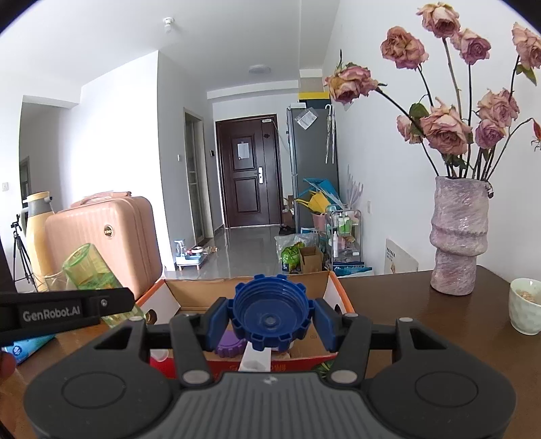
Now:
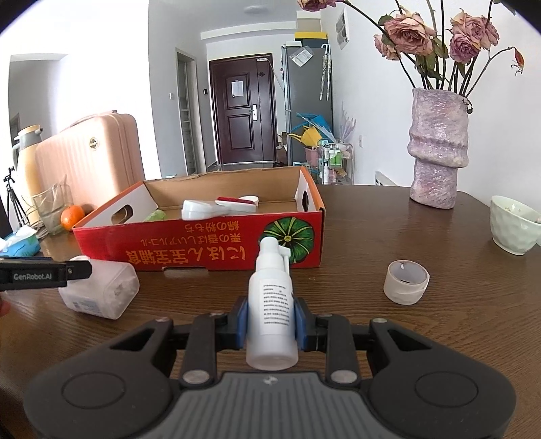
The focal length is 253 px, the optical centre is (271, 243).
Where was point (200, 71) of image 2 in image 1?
[207, 132]
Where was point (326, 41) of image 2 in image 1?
[330, 101]
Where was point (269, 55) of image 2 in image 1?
[274, 115]
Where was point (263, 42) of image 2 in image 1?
[267, 102]
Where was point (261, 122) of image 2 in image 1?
[267, 185]
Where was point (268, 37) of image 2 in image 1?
[272, 97]
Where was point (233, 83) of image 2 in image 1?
[239, 145]
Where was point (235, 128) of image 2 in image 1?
[241, 191]
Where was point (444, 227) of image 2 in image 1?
[466, 320]
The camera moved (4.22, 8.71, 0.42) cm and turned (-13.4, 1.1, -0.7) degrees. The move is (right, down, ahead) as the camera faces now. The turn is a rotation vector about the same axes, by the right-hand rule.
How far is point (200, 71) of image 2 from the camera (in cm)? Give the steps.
Same point in image 1: (207, 132)
Lens distortion: too large to triangulate
Estimated depth ≈ 347.7 cm
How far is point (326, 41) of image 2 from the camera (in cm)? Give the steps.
Same point in image 1: (330, 101)
Lens distortion: too large to triangulate
Estimated depth ≈ 220.6 cm
